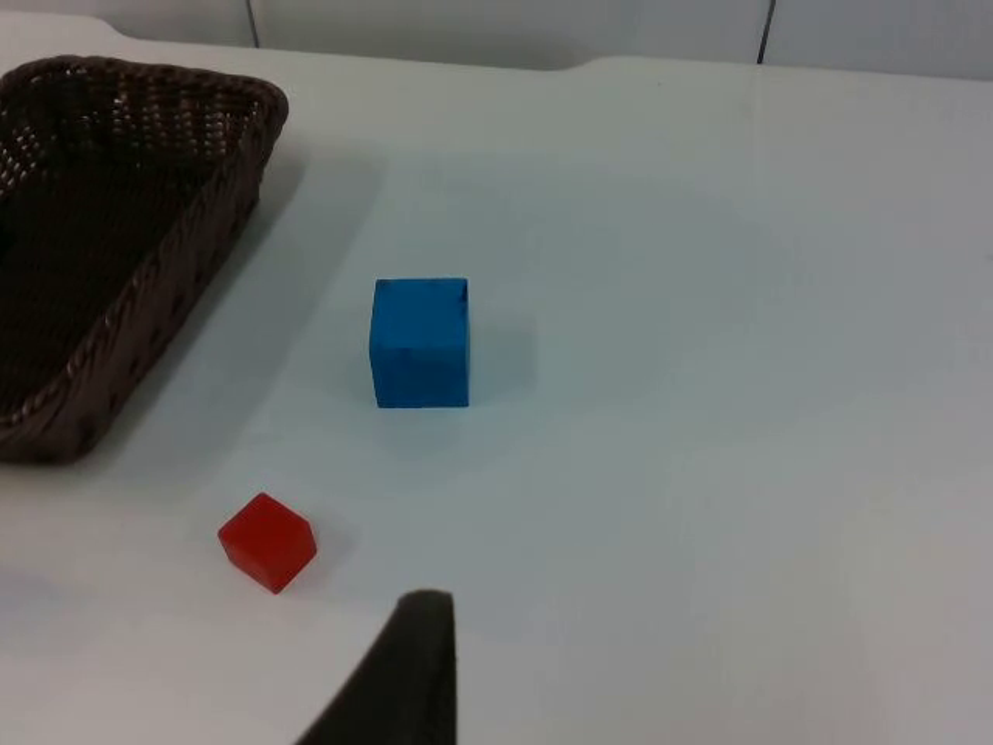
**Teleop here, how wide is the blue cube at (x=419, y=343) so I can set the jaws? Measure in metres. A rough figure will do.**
0.05 m

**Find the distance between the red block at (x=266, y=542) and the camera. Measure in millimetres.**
425 mm

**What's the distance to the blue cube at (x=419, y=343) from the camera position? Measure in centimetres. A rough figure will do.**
47 cm

